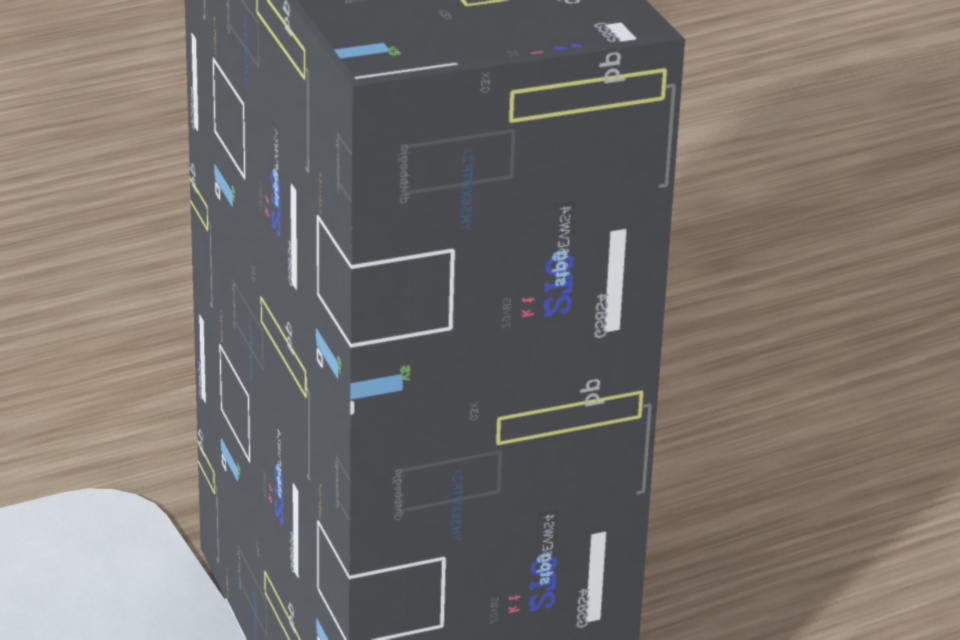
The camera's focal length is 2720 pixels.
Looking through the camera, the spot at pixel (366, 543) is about 0.465 m away.
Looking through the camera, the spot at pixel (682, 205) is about 0.718 m away.
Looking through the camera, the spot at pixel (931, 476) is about 0.614 m away.
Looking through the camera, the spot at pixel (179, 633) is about 0.554 m away.
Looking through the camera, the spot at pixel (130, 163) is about 0.729 m away.
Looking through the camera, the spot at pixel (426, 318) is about 0.446 m away.
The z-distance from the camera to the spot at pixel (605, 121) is 0.439 m.
